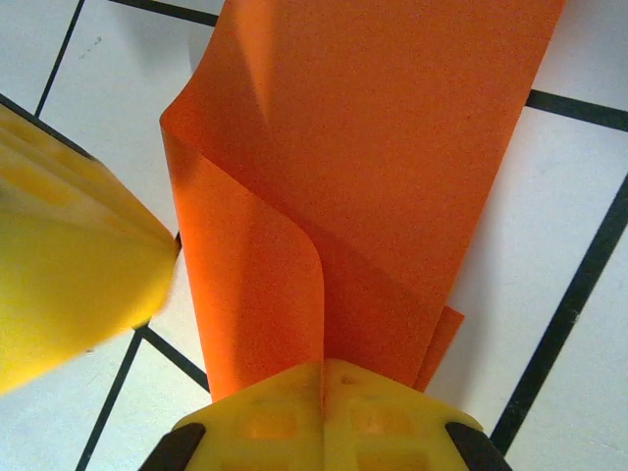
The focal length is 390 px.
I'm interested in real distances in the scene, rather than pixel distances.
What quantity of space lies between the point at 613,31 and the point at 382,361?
85 millimetres

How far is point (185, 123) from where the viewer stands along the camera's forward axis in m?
0.125

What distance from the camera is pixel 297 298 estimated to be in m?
0.099

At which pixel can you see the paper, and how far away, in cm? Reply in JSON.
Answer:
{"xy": [392, 147], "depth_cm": 9.4}

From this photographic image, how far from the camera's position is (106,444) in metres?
0.124

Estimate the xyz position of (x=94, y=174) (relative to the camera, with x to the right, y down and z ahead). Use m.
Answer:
(-0.050, -0.015, 0.087)

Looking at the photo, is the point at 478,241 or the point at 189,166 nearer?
the point at 478,241

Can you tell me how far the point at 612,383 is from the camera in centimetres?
7.3

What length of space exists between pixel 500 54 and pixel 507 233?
0.041 meters

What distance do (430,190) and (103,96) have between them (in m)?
0.128

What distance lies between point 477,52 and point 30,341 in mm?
105

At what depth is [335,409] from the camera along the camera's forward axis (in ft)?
0.222

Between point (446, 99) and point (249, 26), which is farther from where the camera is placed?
point (249, 26)

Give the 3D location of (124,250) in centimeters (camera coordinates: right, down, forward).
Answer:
(-3.4, 0.2, 6.9)

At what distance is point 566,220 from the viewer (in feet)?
0.259

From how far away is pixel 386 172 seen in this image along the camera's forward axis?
94mm

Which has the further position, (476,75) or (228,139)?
(228,139)

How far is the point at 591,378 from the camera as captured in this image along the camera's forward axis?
2.92 inches
